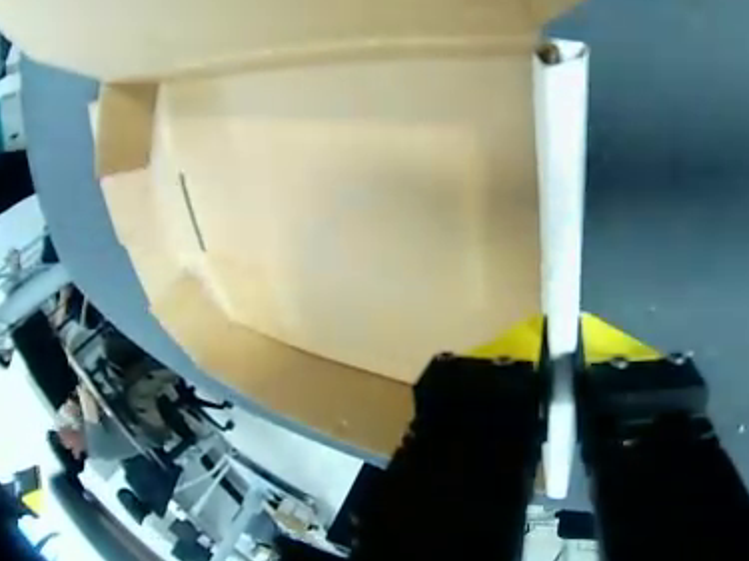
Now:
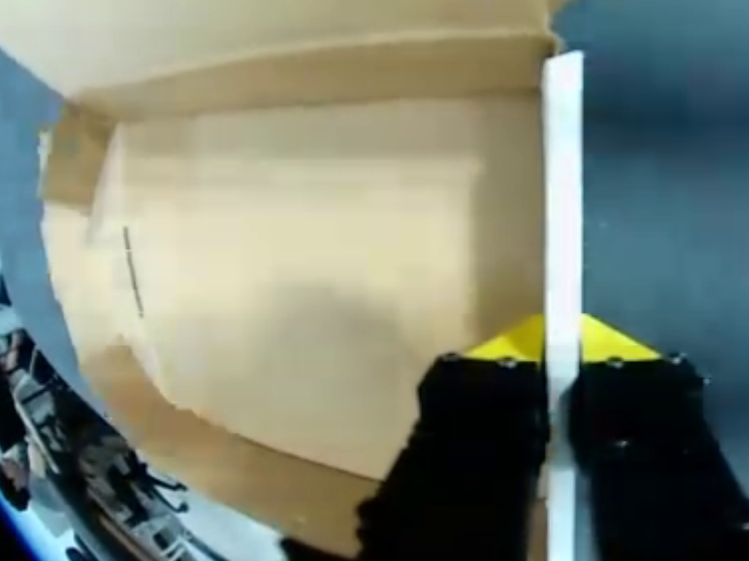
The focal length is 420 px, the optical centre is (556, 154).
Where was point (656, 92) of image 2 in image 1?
[672, 114]
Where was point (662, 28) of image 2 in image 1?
[683, 50]
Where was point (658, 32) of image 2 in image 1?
[678, 55]
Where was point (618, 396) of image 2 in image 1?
on the gripper
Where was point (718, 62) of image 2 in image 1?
[736, 86]
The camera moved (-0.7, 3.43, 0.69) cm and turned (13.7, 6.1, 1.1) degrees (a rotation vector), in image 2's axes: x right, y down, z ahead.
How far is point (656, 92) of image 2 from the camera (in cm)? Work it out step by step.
Same point in image 1: (672, 114)
Lens distortion: small
Without the rotation = (672, 114) rotated by (-13.7, -6.1, -1.1) degrees = (626, 213)
Shift in y = 213 - 92 = 121 px
Pixels from centre = 213 - 154 = 59 px
Depth = (focal length · move down - pixels from centre · move ahead) / shift = (420 · 3.43 - 59 · 0.69) / 121 = (1440.6 - 40.71) / 121 = 1399.89 / 121 = 11.6 cm
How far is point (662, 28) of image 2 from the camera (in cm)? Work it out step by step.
Same point in image 1: (683, 50)
Lens distortion: small
Without the rotation = (683, 50) rotated by (-13.7, -6.1, -1.1) degrees = (631, 152)
Shift in y = 152 - 28 = 124 px
Pixels from centre = 152 - 154 = -2 px
Depth = (focal length · move down - pixels from centre · move ahead) / shift = (420 · 3.43 - (-2) · 0.69) / 124 = (1440.6 - (-1.38)) / 124 = 1441.98 / 124 = 11.6 cm
